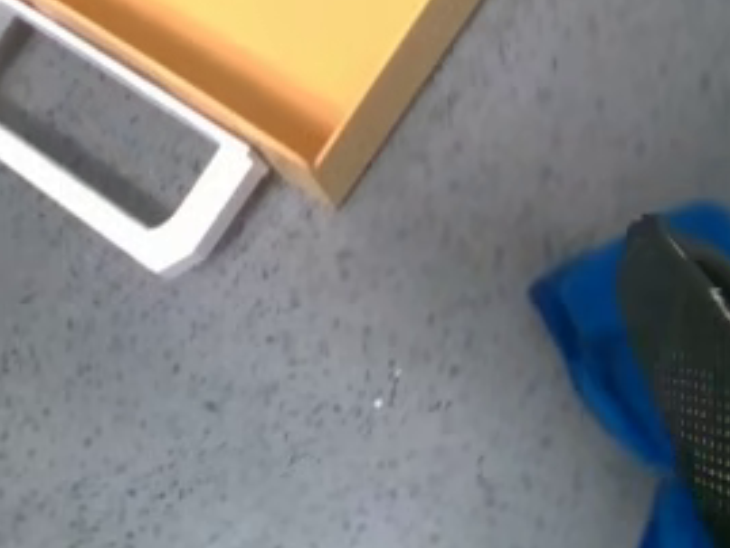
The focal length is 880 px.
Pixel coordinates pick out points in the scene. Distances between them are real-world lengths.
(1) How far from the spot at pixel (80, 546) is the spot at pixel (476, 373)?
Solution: 16.7 cm.
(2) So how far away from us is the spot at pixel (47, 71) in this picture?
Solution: 37.2 cm.
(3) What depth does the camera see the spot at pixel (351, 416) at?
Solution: 33.2 cm.
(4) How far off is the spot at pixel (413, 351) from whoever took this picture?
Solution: 33.4 cm.
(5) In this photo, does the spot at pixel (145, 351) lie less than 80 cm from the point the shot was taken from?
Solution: Yes.
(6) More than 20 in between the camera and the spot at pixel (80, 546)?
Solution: No.
